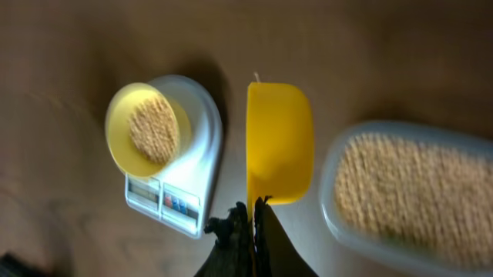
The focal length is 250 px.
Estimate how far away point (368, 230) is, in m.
0.245
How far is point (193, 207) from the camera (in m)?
0.365
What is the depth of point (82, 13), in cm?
45.8
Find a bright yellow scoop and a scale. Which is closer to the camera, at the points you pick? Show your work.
Bright yellow scoop: pixel (280, 121), depth: about 10.8 cm
Scale: pixel (170, 197), depth: about 38.1 cm
Compare the depths: 10.8 < 38.1
Closer: bright yellow scoop
